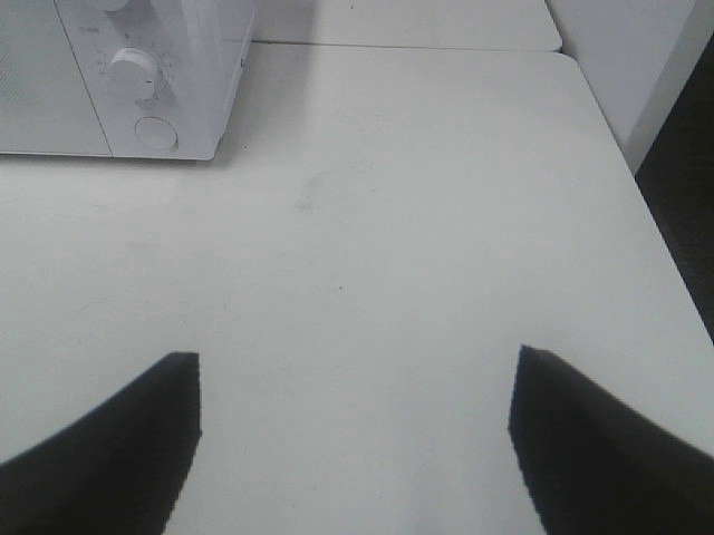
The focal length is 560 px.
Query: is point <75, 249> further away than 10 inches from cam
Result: yes
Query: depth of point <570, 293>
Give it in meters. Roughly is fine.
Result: about 0.45 meters
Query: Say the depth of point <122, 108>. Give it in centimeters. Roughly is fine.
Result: about 48 centimeters
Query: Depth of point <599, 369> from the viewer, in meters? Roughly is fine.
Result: about 0.41 meters
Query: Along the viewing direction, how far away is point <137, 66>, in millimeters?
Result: about 432 millimeters
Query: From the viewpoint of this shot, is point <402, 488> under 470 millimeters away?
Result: yes
